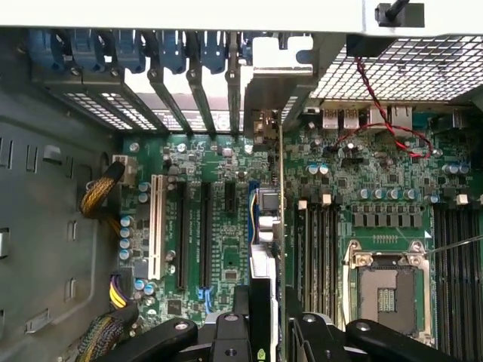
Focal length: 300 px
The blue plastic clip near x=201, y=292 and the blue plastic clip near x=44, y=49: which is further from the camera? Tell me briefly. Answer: My answer is the blue plastic clip near x=201, y=292.
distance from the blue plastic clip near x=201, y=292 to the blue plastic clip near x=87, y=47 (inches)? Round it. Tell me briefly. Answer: Around 7 inches, point to point.
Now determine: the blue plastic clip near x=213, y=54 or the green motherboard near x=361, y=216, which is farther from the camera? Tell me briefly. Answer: It's the green motherboard.
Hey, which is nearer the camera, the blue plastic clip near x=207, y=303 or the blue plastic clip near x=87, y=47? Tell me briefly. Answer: Looks like the blue plastic clip near x=87, y=47.
